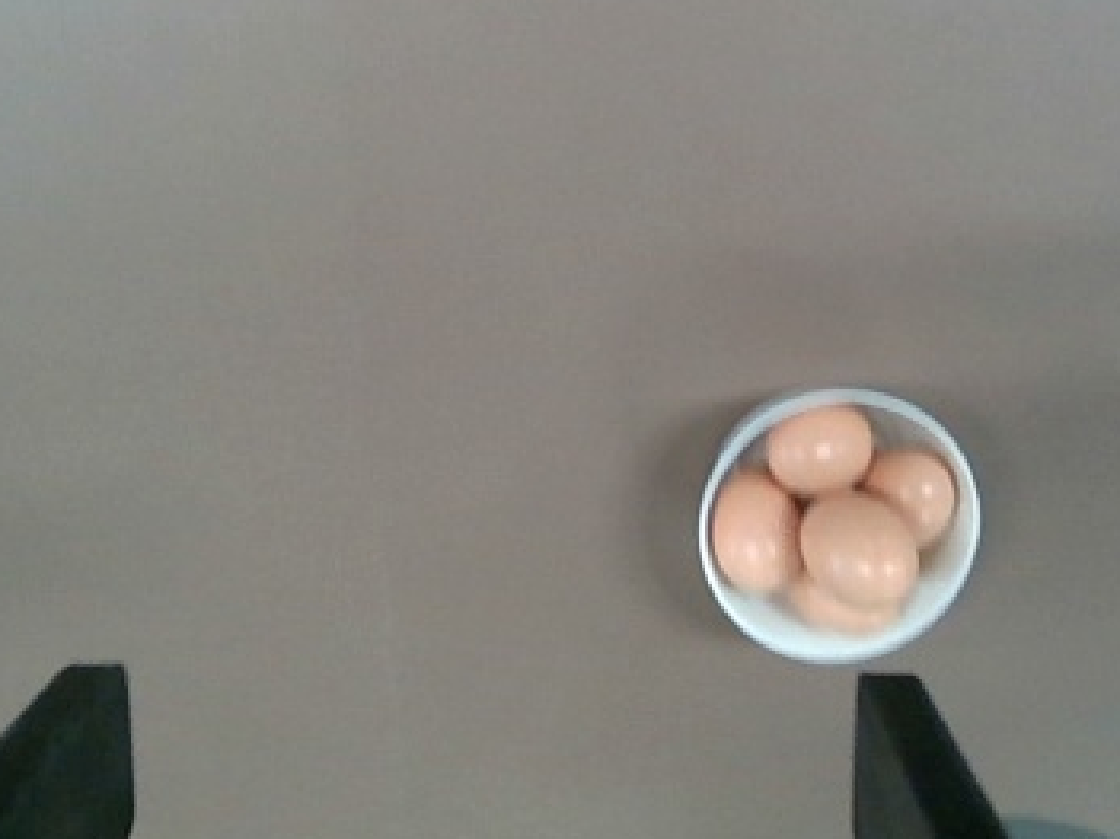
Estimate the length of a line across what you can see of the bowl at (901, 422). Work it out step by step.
Physical span: about 11.7 cm
Opposite edges: (839, 390), (839, 661)
Apparent span = 661 - 390 = 271 px
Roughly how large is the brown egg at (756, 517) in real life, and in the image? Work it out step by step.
Physical span: about 4.8 cm
Opposite edges: (756, 473), (756, 591)
Apparent span = 591 - 473 = 118 px
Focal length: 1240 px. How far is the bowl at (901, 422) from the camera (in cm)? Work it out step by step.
Distance from the camera = focal length * physical span / apparent span = 1240 * 11.7 / 271 = 53.5 cm
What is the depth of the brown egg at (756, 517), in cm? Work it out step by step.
Distance from the camera = focal length * physical span / apparent span = 1240 * 4.8 / 118 = 50.4 cm
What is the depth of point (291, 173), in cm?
52.5
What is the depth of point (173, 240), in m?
0.528
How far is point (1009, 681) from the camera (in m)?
0.579
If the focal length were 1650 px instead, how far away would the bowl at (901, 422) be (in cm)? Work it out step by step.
Distance from the camera = focal length * physical span / apparent span = 1650 * 11.7 / 271 = 71.2 cm
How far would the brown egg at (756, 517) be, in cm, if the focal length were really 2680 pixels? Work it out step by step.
Distance from the camera = focal length * physical span / apparent span = 2680 * 4.8 / 118 = 109.0 cm
